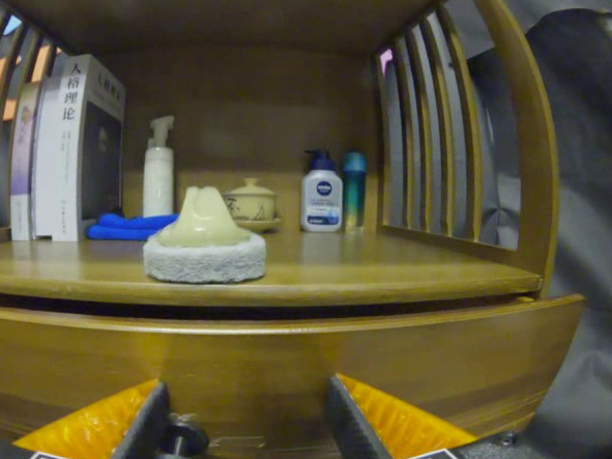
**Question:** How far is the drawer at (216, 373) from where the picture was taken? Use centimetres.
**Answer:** 13.0 cm.

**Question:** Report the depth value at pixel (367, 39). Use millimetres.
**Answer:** 460 mm.

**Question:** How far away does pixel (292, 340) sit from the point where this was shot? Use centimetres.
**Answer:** 13.6 cm.

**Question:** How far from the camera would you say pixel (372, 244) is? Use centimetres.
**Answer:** 37.3 cm.

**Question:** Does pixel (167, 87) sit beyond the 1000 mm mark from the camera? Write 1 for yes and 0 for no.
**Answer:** 0

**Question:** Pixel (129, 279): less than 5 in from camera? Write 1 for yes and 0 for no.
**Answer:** 0

